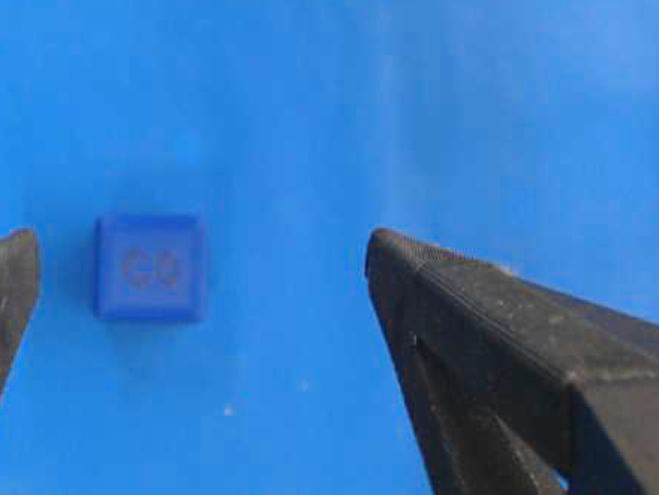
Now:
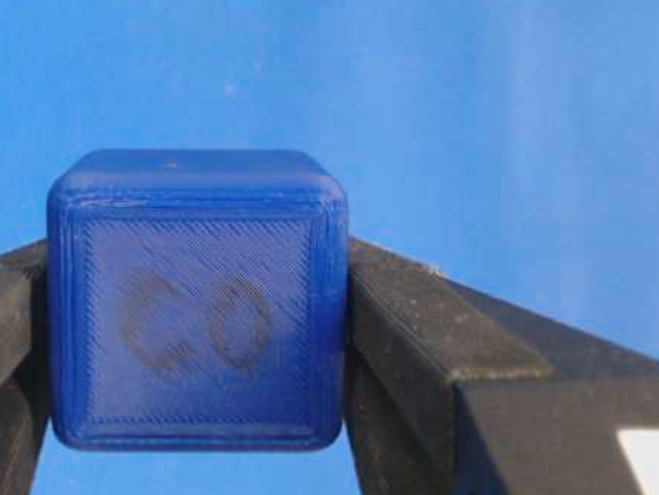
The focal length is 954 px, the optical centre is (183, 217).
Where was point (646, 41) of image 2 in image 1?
[478, 182]
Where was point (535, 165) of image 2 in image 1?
hidden
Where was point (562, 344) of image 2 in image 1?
on the gripper
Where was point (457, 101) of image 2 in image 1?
[344, 226]
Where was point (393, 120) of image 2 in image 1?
[297, 240]
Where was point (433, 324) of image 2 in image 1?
on the gripper
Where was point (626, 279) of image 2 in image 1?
hidden
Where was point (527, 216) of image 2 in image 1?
hidden
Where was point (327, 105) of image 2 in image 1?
[248, 229]
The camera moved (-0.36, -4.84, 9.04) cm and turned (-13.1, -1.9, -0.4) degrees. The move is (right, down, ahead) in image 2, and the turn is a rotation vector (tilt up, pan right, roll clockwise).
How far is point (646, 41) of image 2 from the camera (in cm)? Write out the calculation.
In image 1: (478, 182)
Lens distortion: small
Corrected for the turn = (478, 182) rotated by (13.1, 1.9, 0.4) degrees = (525, -42)
Shift in x = 525 - 646 = -121 px
Pixels from centre = 525 - 183 = 342 px
Depth = (focal length × move right - pixels from centre × move ahead) / shift = (954 × (-0.36) - 342 × 9.04) / (-121) = (-343.44 - 3091.68) / (-121) = -3435.12 / (-121) = 28.4 cm
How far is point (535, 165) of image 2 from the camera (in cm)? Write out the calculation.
In image 1: hidden, so can't triangulate
Depth ≈ 28.4 cm
